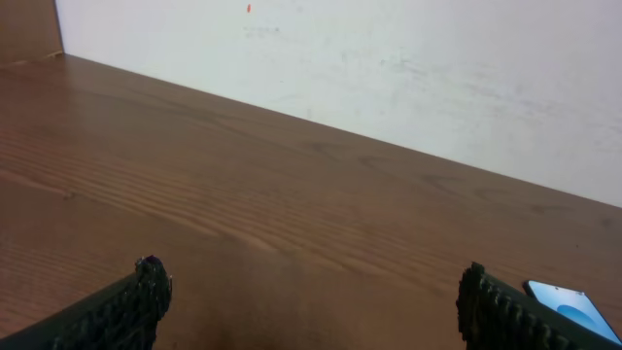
Relative to my fingers, the phone at (569, 301) is on my right.
